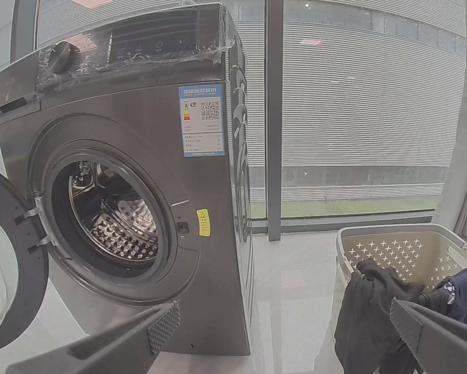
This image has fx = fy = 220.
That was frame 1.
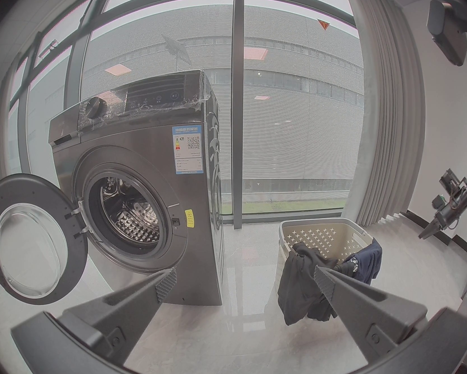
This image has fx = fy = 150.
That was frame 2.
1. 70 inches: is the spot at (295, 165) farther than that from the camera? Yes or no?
No
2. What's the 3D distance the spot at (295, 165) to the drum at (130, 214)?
Around 47.1 inches
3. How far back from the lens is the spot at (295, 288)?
Around 13.5 inches
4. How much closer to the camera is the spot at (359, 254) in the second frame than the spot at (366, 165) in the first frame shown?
28.7 inches
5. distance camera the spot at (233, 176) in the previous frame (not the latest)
Around 14.8 inches
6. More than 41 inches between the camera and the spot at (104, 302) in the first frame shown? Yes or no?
No
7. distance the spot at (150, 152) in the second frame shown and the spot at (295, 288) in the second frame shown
Around 20.8 inches
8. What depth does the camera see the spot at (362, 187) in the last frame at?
Around 36.5 inches
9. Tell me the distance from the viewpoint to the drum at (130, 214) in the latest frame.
Around 25.9 inches
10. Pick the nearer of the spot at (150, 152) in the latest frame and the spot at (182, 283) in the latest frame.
The spot at (150, 152) in the latest frame
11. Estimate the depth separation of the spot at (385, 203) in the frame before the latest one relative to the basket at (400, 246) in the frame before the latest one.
Around 24.4 inches
